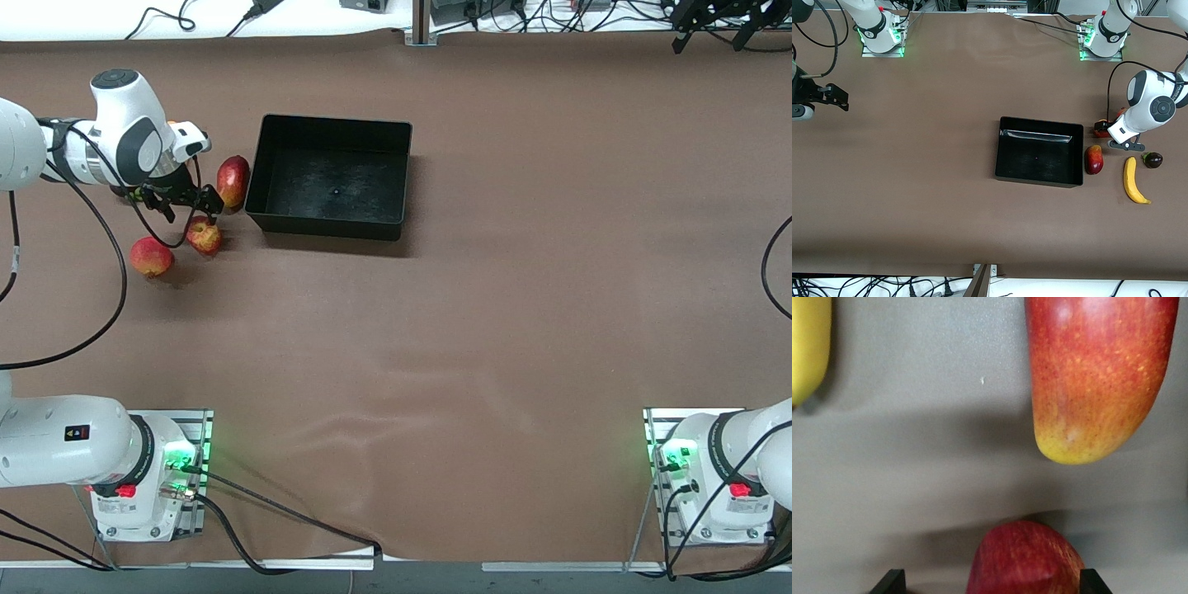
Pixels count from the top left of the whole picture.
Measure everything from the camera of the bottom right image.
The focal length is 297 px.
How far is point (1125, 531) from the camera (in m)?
0.198
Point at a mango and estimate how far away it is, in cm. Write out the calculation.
Pixel: (1099, 362)
Edge pixels: (1031, 370), (1166, 370)
Apparent size = 1166 − 1031 = 135 px
Real size ≈ 5.6 cm
Depth = focal length × real size / apparent size = 297 × 5.6 / 135 = 12.3 cm
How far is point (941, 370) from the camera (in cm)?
16.2
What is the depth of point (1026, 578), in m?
0.140
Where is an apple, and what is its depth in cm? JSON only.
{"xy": [1026, 593], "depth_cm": 13.9}
